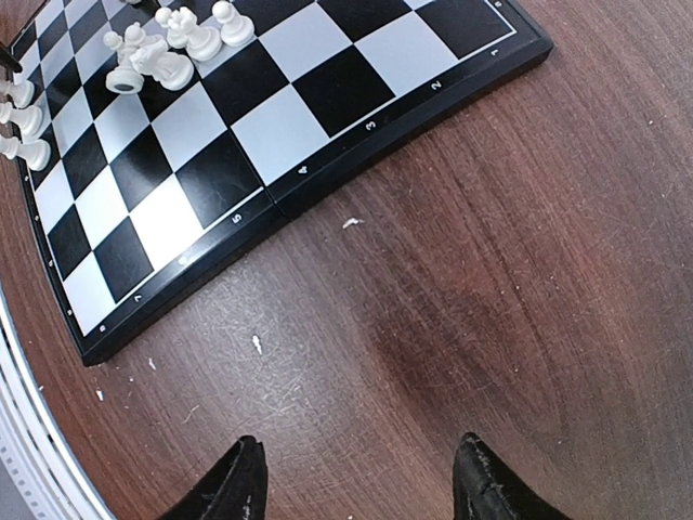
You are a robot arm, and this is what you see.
gripper lateral delta to the white pawn at (x=236, y=26) = 54 mm to the left
lateral move to align with the board at (x=162, y=183) = 87 mm to the left
Cam-frame end effector up/down to face the board at (x=162, y=183) = Up
gripper advance to level with the white pawn at (x=236, y=26) = 105 mm
gripper advance to level with the board at (x=162, y=183) = 87 mm
